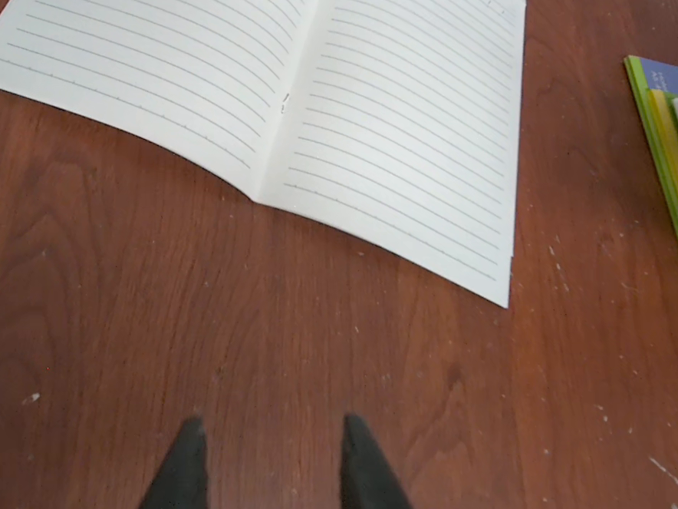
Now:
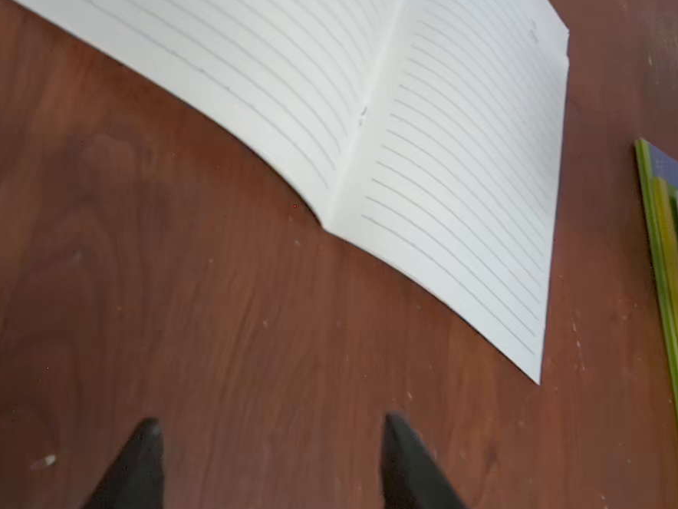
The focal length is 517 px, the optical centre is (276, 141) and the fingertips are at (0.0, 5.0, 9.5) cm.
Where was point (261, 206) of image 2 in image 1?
[195, 192]
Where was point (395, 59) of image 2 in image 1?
[314, 47]
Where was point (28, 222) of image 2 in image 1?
[4, 234]
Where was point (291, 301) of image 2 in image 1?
[229, 264]
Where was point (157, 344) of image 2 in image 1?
[113, 308]
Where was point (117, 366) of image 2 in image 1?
[82, 327]
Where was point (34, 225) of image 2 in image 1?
[9, 235]
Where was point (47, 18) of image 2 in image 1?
[3, 89]
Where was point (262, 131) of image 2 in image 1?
[182, 137]
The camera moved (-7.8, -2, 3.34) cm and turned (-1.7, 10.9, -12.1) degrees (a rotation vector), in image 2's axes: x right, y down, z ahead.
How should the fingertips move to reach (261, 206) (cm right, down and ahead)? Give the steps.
In image 1: (195, 192)
Lens distortion: small
Without the rotation = (195, 192) rotated by (1.7, -10.9, 12.1) degrees = (83, 149)
Parallax in x = 83 - 261 = -178 px
Pixels from centre = 83 - 276 = -193 px
Depth = (focal length * move right - pixels from centre * move ahead) / parallax = (517 * (-7.8) - (-193) * 3.34) / (-178) = (-4032.6 - (-644.62)) / (-178) = -3387.98 / (-178) = 19.0 cm
Right of the camera ≈ -0.5 cm
Down from the camera ≈ 2.2 cm
Offset = (right, down, depth) - fingertips = (-0.5, 2.2, 19.0) - (0.0, 5.0, 9.5) = (-0.5, -2.8, 9.5) cm
Is that point where the fingertips would close? no
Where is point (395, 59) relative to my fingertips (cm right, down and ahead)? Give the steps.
In image 1: (314, 47)
Lens distortion: small
Without the rotation = (314, 47) rotated by (1.7, -10.9, 12.1) degrees = (237, 31)
Parallax in x = 237 - 395 = -158 px
Pixels from centre = 237 - 276 = -39 px
Depth = (focal length * move right - pixels from centre * move ahead) / parallax = (517 * (-7.8) - (-39) * 3.34) / (-158) = (-4032.6 - (-130.26)) / (-158) = -3902.34 / (-158) = 24.7 cm
Right of the camera ≈ 5.7 cm
Down from the camera ≈ -3.7 cm
Offset = (right, down, depth) - fingertips = (5.7, -3.7, 24.7) - (0.0, 5.0, 9.5) = (5.7, -8.7, 15.2) cm
Is that point where the fingertips would close? no
